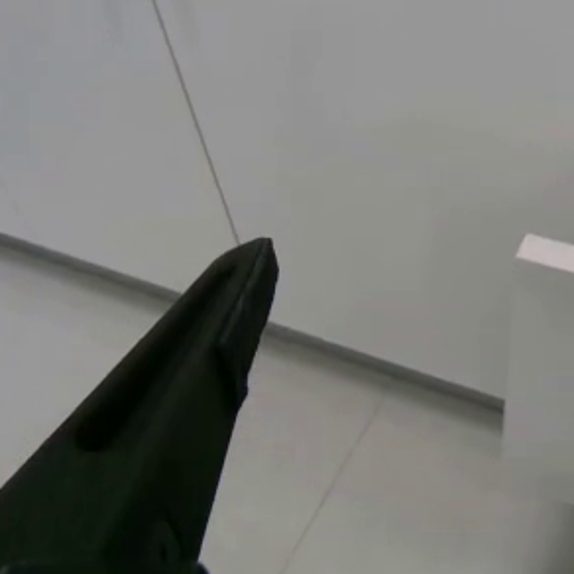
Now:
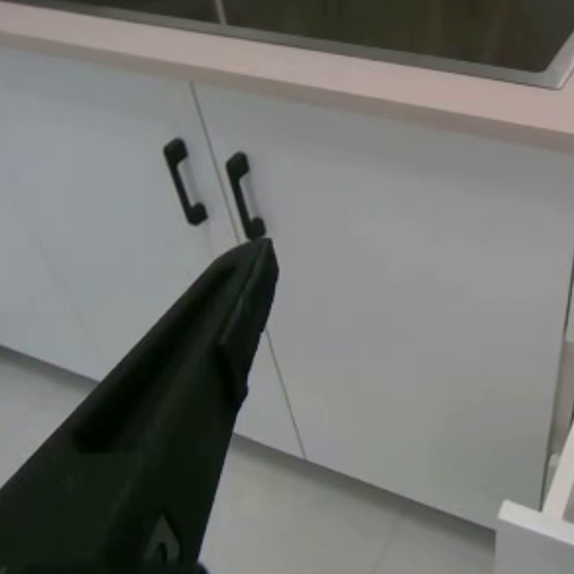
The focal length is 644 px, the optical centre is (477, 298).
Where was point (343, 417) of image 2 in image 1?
[307, 249]
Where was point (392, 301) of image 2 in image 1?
[361, 31]
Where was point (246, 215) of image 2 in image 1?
out of view
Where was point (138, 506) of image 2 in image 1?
on the gripper
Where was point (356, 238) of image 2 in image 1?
out of view
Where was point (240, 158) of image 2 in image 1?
out of view
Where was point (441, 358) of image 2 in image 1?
[431, 125]
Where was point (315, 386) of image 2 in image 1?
[270, 202]
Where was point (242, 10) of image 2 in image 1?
out of view
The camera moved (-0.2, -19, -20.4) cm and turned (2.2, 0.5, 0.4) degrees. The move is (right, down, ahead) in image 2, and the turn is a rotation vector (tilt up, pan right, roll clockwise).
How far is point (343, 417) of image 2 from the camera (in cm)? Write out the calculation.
In image 1: (307, 249)
Lens distortion: small
Corrected for the turn = (307, 249) rotated by (-2.2, -0.5, -0.4) degrees = (301, 275)
Shift in y = 275 - 417 = -142 px
Pixels from centre = 275 - 298 = -23 px
Depth = (focal length * move down - pixels from centre * move ahead) / shift = (644 * (-19) - (-23) * (-20.4)) / (-142) = (-12236 - 469.2) / (-142) = -12705.2 / (-142) = 89.5 cm
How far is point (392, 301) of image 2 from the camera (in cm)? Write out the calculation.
In image 1: (361, 31)
Lens distortion: small
Corrected for the turn = (361, 31) rotated by (-2.2, -0.5, -0.4) degrees = (355, 60)
Shift in y = 60 - 301 = -241 px
Pixels from centre = 60 - 298 = -238 px
Depth = (focal length * move down - pixels from centre * move ahead) / shift = (644 * (-19) - (-238) * (-20.4)) / (-241) = (-12236 - 4855.2) / (-241) = -17091.2 / (-241) = 70.9 cm
